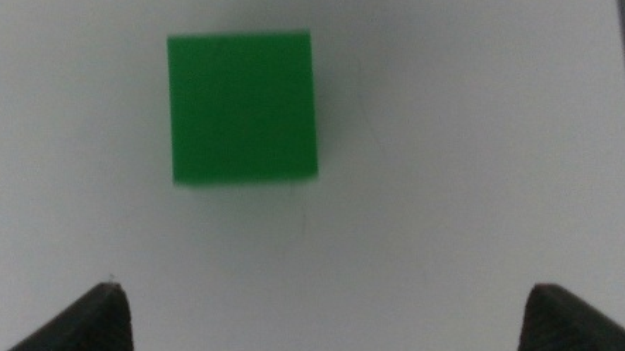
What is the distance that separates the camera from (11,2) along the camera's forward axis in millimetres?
262

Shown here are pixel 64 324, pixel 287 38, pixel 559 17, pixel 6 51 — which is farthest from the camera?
pixel 559 17

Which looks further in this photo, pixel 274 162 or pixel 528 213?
pixel 528 213

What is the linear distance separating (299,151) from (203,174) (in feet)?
0.112

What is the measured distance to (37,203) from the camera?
262mm

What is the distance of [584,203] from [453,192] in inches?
2.26

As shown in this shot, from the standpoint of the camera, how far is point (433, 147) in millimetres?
277

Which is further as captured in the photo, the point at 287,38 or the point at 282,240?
the point at 282,240

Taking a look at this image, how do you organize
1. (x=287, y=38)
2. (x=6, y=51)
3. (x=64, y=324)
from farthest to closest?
(x=6, y=51)
(x=287, y=38)
(x=64, y=324)

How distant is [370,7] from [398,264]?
111 mm

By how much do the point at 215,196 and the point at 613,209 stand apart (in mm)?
171

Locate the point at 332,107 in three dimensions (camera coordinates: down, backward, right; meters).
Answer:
(-0.029, -0.274, 0.008)

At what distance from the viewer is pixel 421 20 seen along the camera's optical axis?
0.280 m

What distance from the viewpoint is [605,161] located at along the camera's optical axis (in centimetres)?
28.3

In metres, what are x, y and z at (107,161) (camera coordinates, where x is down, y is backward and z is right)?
(-0.006, -0.265, -0.086)

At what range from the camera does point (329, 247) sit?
26.9 centimetres

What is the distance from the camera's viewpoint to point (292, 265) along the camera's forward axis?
26.7cm

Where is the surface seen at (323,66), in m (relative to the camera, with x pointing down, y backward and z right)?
(-0.047, -0.275, 0.005)

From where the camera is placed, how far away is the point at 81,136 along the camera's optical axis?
265mm

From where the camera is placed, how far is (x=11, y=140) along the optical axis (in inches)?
10.32

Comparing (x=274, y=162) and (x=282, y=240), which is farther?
(x=282, y=240)

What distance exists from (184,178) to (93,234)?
6.7 centimetres

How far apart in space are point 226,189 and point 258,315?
5.4 cm
